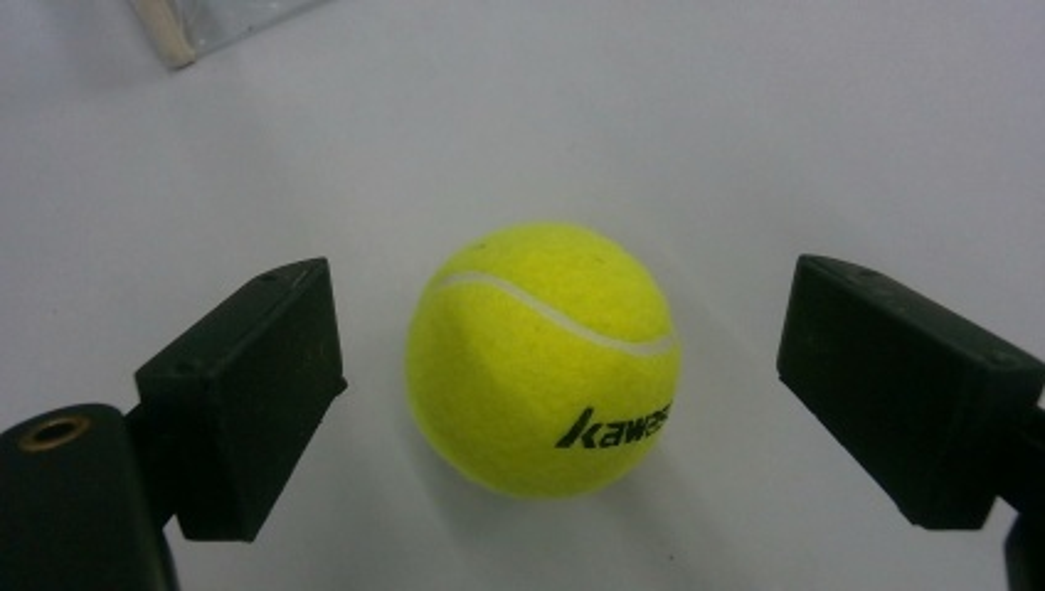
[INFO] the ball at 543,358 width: 0.061 meters.
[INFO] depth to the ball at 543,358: 0.103 meters.
